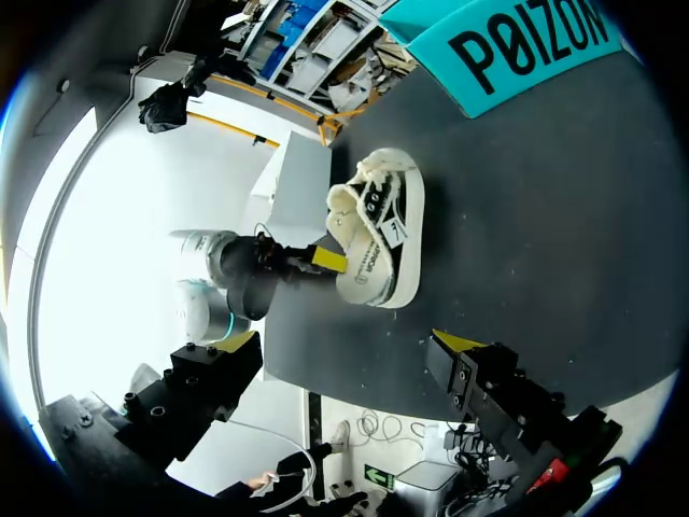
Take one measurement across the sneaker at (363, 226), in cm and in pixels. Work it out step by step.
Physical size ≈ 13.4 cm
Edges: (327, 224), (421, 230)
Size in pixels = sqrt((421 - 327)^2 + (230 - 224)^2) = 94 px
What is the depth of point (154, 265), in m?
1.124
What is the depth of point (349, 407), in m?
1.300
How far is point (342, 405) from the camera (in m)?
1.351
